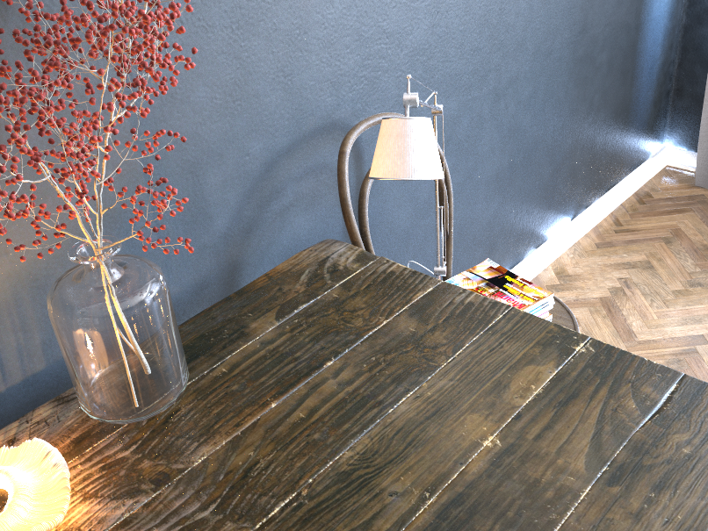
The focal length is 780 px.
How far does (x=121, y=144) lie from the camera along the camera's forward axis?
4.69 ft

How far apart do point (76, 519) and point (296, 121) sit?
38.0 inches

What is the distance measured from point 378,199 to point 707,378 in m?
1.14

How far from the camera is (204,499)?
3.65ft

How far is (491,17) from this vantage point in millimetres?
2187

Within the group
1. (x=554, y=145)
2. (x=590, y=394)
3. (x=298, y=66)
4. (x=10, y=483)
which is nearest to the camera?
(x=10, y=483)

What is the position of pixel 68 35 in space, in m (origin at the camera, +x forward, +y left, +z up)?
(1.08, 0.39, 0.32)

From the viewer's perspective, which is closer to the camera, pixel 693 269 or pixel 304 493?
pixel 304 493

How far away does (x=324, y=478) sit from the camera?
1.13 m

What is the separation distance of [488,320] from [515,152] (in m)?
1.23

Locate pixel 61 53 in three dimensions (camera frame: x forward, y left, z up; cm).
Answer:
(94, 35, 25)

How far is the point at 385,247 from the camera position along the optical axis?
2.14 m

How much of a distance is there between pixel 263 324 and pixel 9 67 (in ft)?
2.07

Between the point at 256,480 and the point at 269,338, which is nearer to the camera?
the point at 256,480

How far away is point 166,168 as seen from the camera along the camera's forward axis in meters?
1.52

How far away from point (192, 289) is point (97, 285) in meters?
0.50

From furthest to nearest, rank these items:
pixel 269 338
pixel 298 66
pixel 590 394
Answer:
pixel 298 66
pixel 269 338
pixel 590 394

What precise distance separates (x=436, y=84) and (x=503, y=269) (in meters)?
0.54

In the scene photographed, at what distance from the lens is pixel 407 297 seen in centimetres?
150

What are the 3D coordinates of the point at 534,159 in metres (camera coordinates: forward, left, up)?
(2.64, -0.62, 0.36)

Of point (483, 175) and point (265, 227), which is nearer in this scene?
point (265, 227)

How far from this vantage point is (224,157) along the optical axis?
1.62 metres

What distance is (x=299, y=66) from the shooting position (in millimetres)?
1696
